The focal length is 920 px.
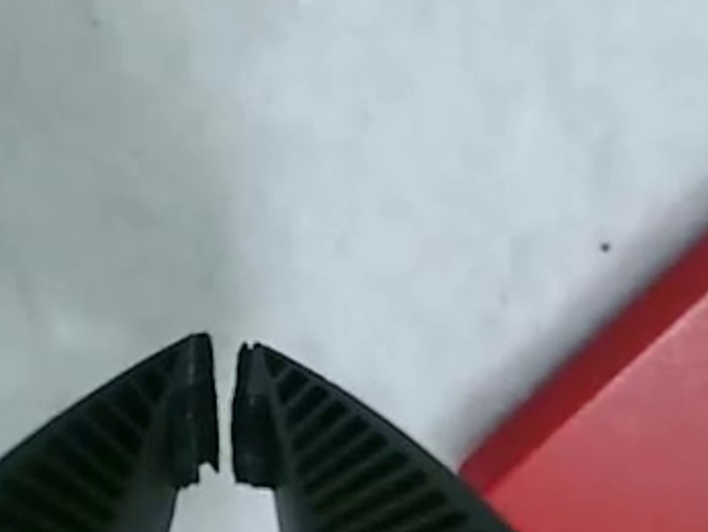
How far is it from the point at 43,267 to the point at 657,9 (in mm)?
82

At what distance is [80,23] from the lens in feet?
0.35

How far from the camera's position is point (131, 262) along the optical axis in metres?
0.12

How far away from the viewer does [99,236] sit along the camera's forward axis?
0.386 feet

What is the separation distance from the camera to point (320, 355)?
0.415 feet

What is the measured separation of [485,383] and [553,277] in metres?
0.02

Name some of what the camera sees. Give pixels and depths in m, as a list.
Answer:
- red triangle [694,459]: 0.128 m

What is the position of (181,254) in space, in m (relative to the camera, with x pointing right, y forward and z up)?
(-0.023, 0.119, 0.001)

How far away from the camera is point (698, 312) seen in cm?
11.9

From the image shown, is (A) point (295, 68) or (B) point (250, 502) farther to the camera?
(B) point (250, 502)

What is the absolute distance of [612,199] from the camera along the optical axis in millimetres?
120

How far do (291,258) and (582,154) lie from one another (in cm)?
3.9

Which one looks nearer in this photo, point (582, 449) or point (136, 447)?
point (136, 447)

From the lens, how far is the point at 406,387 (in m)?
0.13

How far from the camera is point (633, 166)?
0.387 feet

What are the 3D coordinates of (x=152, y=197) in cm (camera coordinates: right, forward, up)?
(-2.6, 11.6, 0.9)
